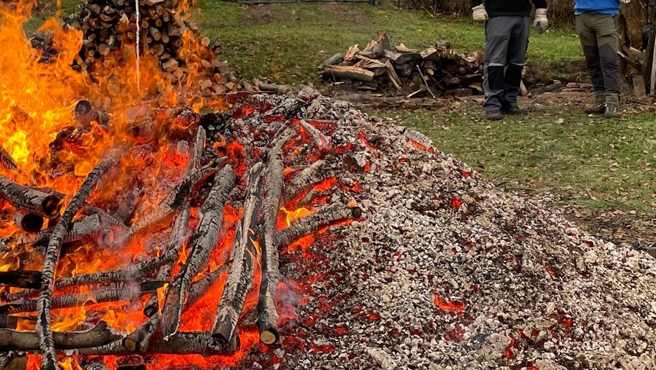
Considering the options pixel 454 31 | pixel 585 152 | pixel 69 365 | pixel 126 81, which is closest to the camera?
pixel 69 365

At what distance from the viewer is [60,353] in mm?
4027

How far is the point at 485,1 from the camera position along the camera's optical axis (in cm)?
1084

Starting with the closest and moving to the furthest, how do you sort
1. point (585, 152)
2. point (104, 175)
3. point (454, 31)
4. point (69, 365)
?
point (69, 365), point (104, 175), point (585, 152), point (454, 31)

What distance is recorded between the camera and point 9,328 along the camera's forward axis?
161 inches

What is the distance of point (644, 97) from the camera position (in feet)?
39.4

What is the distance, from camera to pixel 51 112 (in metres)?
5.73

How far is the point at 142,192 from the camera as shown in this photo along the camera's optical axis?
4961mm

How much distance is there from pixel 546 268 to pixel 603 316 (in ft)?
1.41

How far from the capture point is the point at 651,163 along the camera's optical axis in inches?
346

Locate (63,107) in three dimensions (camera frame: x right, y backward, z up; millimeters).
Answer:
(-1795, -5843, 522)

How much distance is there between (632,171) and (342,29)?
9278mm

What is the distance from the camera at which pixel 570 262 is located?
5.42m

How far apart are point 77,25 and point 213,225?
203 inches

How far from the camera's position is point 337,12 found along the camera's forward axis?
747 inches

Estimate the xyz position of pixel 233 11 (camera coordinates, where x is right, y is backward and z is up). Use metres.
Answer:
(-1.99, -18.37, 3.64)

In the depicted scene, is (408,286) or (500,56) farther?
(500,56)

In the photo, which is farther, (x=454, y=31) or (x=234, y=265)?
(x=454, y=31)

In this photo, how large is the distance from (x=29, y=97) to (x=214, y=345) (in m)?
2.70

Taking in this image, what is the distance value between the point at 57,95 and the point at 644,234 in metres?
4.28

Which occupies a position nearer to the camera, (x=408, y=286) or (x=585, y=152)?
(x=408, y=286)

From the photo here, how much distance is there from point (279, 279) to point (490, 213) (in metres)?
1.64

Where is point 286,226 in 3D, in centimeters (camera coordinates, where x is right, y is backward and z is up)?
(-24, -494, -23)
